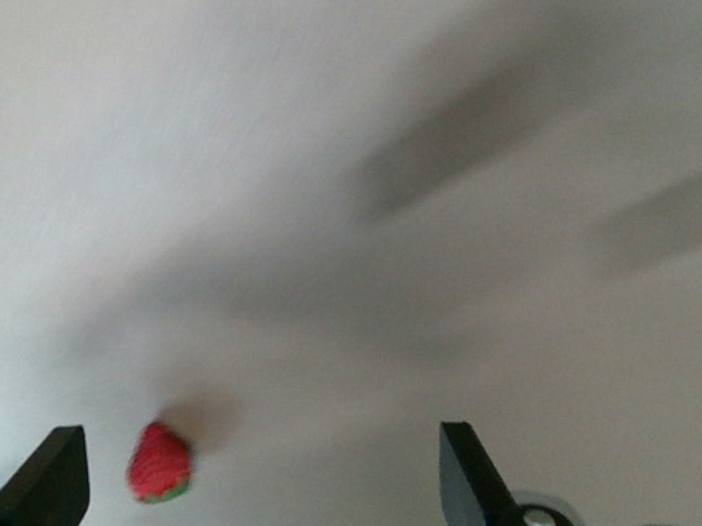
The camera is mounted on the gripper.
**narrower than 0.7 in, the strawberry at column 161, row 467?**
nope

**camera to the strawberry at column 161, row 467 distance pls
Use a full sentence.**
Measured from the camera, the strawberry at column 161, row 467 is 0.294 m away.

